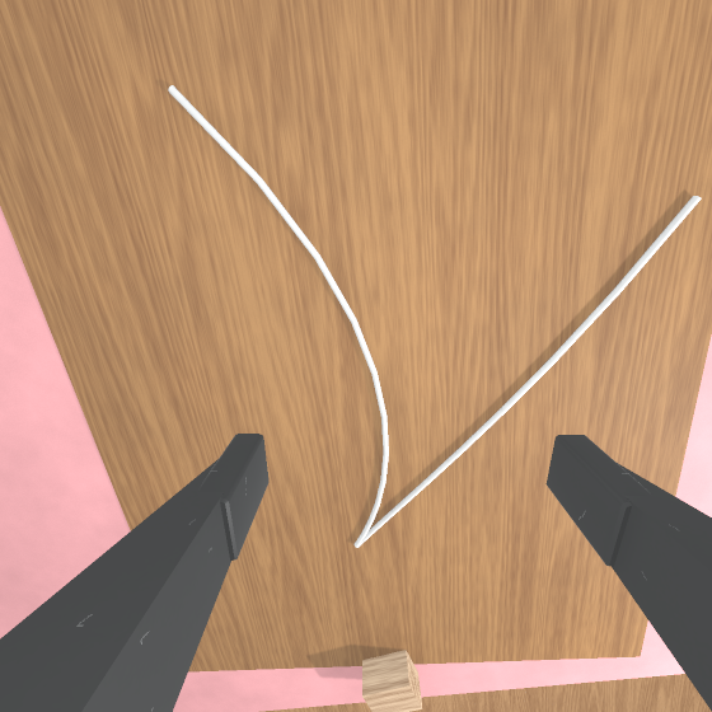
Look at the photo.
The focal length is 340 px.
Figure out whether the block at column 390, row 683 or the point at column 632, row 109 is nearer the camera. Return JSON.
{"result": "point at column 632, row 109"}
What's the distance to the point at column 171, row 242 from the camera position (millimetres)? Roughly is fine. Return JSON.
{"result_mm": 184}
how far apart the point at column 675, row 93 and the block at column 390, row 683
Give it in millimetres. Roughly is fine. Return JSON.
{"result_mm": 412}
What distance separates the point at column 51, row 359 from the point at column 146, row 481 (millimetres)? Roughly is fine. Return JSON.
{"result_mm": 100}
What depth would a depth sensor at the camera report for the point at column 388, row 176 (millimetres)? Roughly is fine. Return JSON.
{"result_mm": 171}
